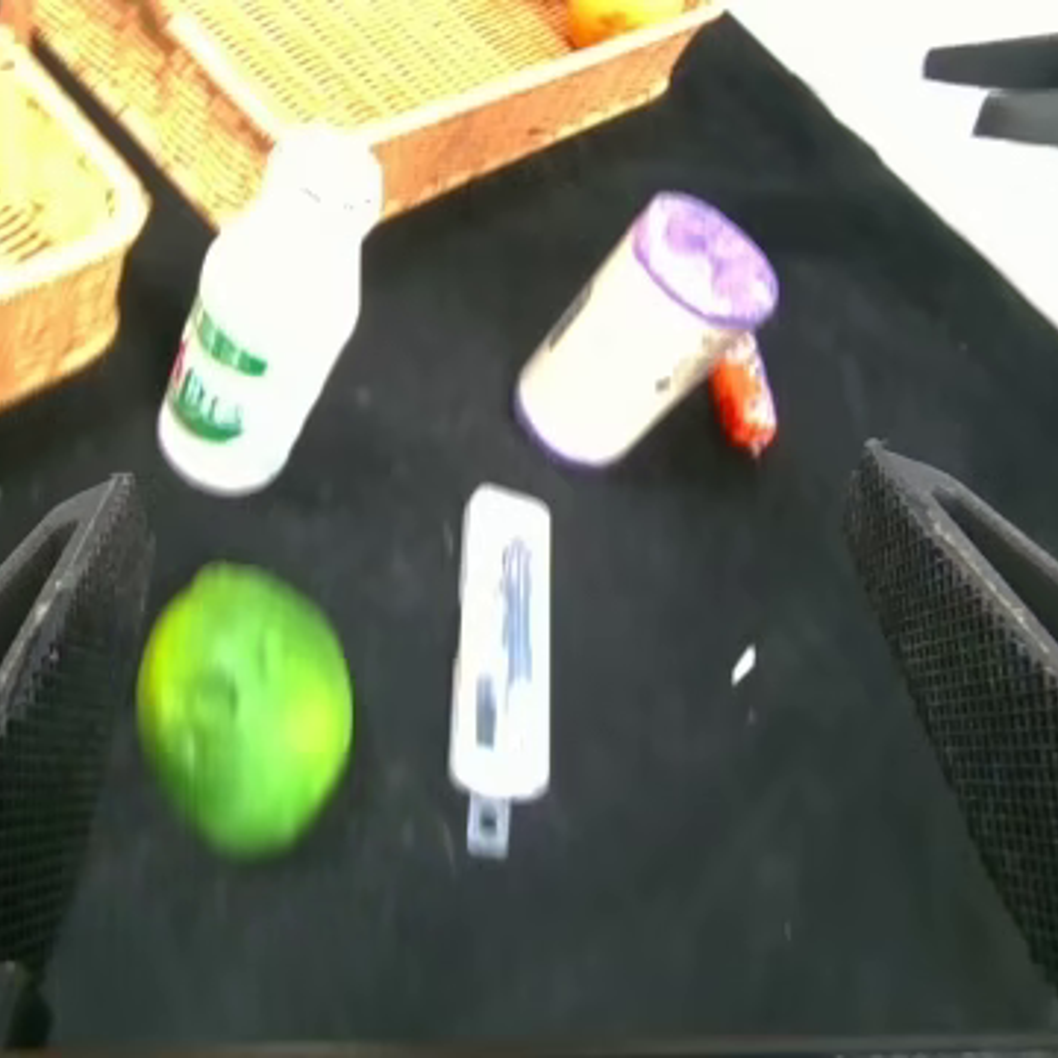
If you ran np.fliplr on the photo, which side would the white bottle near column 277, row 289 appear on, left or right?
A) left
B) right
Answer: B)
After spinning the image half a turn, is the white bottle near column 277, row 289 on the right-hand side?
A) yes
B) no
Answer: A)
